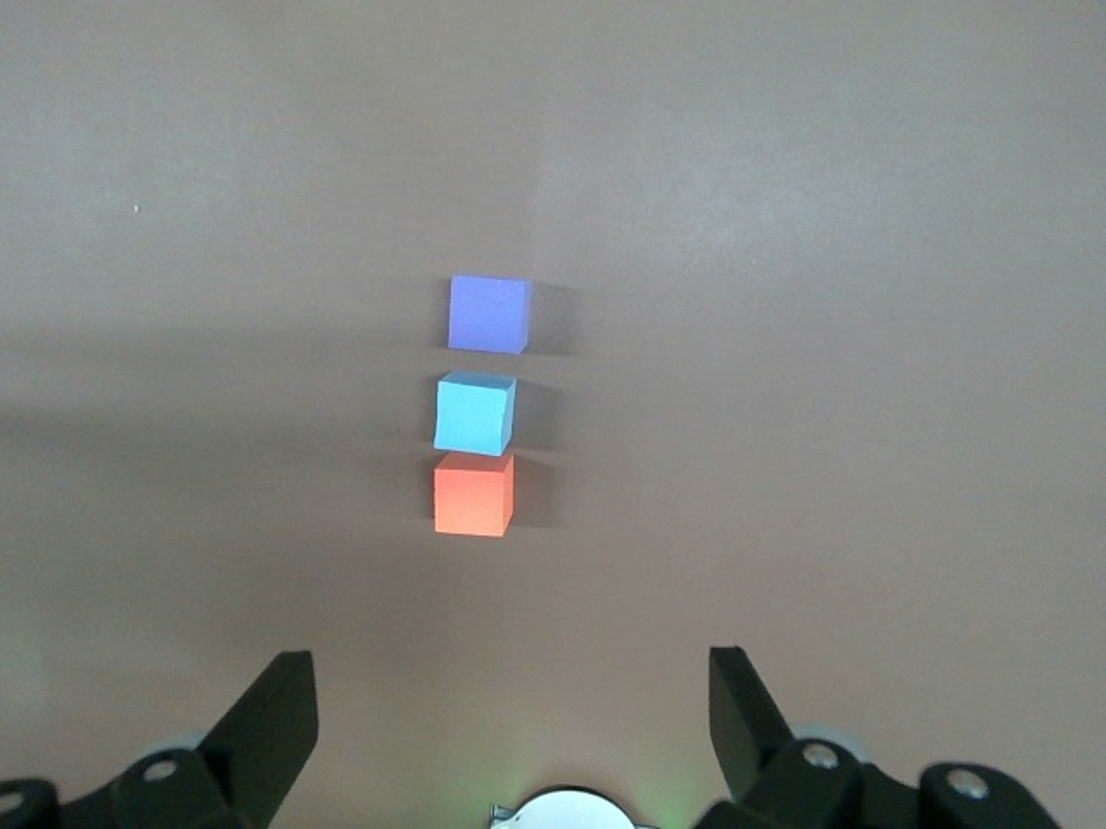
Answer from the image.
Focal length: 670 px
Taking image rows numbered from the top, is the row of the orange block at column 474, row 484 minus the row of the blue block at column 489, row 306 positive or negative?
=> positive
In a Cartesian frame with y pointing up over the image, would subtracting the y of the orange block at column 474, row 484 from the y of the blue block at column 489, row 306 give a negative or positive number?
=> positive
